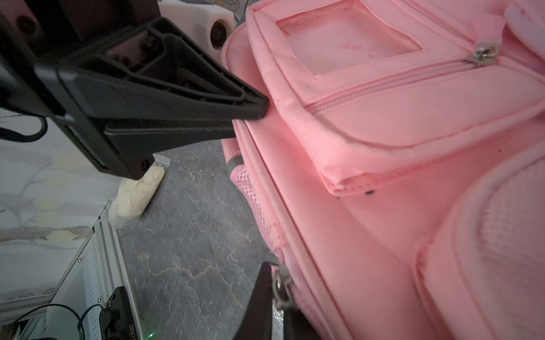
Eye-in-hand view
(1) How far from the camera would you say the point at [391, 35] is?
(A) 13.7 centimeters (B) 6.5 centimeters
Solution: A
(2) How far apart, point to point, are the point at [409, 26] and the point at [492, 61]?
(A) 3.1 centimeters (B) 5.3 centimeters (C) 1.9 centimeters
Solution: B
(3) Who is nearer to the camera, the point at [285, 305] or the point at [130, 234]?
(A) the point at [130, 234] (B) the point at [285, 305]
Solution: B
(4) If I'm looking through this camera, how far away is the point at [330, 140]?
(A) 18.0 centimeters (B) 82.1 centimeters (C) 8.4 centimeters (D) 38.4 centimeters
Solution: C
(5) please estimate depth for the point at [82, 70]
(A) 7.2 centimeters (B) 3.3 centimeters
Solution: A
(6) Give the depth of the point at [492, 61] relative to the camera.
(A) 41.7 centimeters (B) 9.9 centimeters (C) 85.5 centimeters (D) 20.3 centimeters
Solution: B
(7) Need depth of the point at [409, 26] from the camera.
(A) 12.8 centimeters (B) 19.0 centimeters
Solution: A
